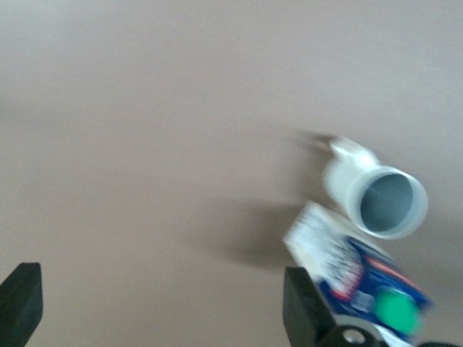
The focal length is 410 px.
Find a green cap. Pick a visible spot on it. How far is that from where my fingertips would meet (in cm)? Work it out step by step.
Where the fingertips would meet: pixel (163, 289), depth ~ 16.4 cm
Green cap: pixel (396, 310), depth ~ 39.4 cm
Forward = object depth - fingertip depth = 39.4 - 16.4 = 23.0 cm
Right of the fingertips ~ 21.1 cm
Down from the fingertips ~ 10.8 cm
Straight-line distance = sqrt(forward**2 + right**2 + down**2) = sqrt(23.0**2 + 21.1**2 + 10.8**2) = 33.0 cm
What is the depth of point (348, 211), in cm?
50.6
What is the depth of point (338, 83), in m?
0.543
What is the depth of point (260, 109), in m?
0.550
